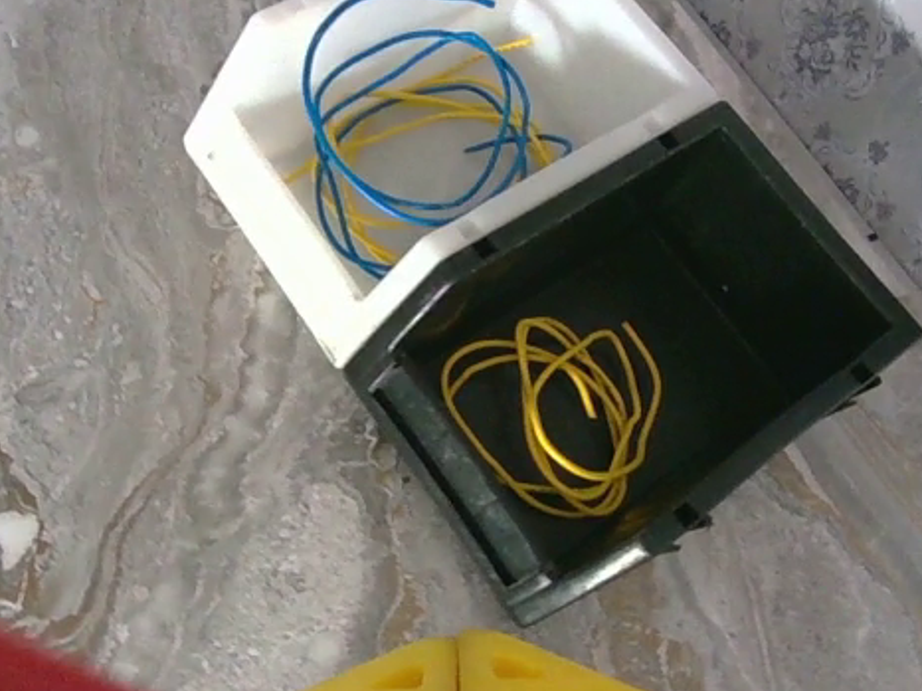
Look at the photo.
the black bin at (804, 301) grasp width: 118 mm.
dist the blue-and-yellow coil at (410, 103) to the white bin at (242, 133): 92 mm.
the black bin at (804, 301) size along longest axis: 182 mm.
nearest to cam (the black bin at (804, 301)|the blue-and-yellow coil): The black bin.
